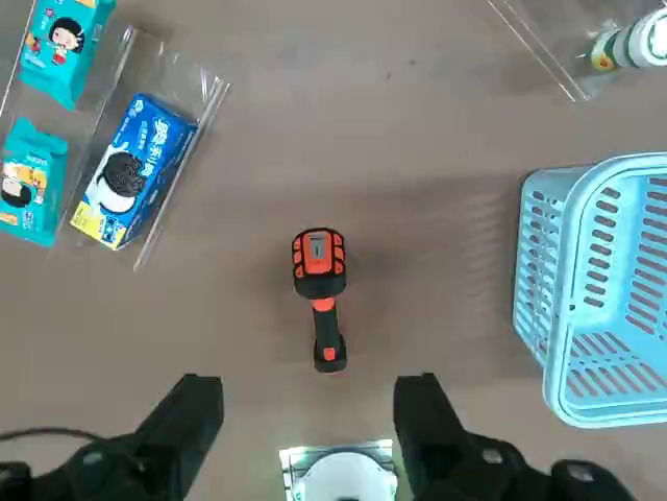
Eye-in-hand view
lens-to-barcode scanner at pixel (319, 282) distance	50.5 centimeters
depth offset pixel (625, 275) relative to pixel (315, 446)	-9.6 centimeters
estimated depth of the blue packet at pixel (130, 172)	45.9 centimeters
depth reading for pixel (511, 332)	64.7 centimeters
